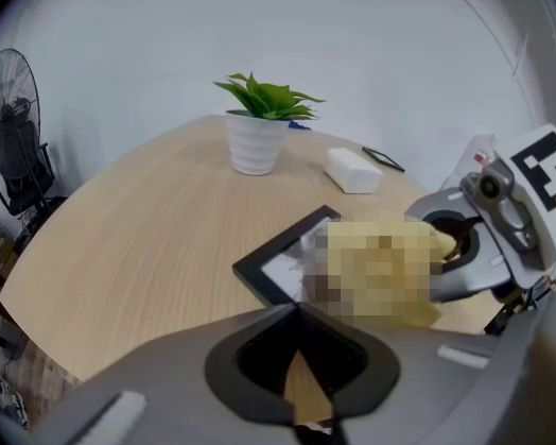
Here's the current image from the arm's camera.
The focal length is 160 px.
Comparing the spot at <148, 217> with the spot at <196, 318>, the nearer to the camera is the spot at <196, 318>.
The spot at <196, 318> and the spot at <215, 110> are nine hundred eighty-nine millimetres apart.
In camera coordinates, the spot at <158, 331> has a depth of eighty-five millimetres.
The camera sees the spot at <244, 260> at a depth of one hundred thirty-five millimetres.
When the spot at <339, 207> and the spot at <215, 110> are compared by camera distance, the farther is the spot at <215, 110>.
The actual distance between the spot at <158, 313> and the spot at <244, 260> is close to eighty millimetres.
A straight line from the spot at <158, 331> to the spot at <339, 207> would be two hundred sixty-four millimetres long.
